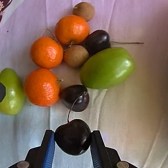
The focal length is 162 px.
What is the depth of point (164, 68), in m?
0.15
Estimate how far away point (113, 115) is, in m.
0.16
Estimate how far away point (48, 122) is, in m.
0.18
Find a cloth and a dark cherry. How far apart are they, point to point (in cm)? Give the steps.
Cloth: at (141, 17), depth ≈ 16.0 cm
Dark cherry: at (73, 140), depth ≈ 11.4 cm
Offset across the image ≈ 14.5 cm
Depth offset = 16.0 − 11.4 = 4.6 cm
Total distance = √(offset across the image² + depth offset²) = √(14.5² + 4.6²) = 15.2 cm
